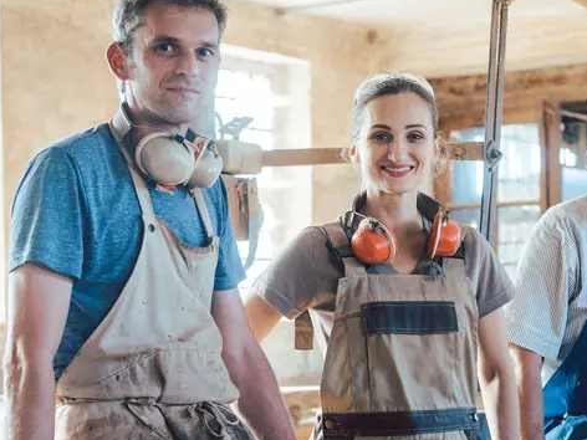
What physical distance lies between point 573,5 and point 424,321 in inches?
299

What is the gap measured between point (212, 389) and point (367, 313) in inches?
20.8

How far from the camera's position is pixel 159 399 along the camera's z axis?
197cm

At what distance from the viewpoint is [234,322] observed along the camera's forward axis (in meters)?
2.20

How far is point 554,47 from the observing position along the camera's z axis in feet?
32.1

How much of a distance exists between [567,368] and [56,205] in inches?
59.9

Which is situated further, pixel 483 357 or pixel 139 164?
pixel 483 357

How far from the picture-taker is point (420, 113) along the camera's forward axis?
2602mm

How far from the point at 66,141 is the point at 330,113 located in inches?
332

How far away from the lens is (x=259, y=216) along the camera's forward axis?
3951 mm

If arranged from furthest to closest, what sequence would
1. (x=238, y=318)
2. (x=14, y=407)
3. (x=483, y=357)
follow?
1. (x=483, y=357)
2. (x=238, y=318)
3. (x=14, y=407)

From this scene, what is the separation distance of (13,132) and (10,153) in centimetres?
14

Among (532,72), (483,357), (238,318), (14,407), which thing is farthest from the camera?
(532,72)

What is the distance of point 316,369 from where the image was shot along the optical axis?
33.2ft

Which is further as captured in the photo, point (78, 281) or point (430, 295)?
point (430, 295)

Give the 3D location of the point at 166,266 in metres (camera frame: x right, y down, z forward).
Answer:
(-0.21, 0.08, 2.02)

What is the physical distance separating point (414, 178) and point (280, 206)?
7.78 meters

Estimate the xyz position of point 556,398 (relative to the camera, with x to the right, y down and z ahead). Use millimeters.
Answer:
(657, 447, 2954)

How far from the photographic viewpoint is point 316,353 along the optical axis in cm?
1050

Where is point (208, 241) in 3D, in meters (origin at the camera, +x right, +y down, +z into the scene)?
(-0.15, 0.04, 2.13)

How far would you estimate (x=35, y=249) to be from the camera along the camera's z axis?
1863 millimetres

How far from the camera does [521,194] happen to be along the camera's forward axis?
1041 centimetres
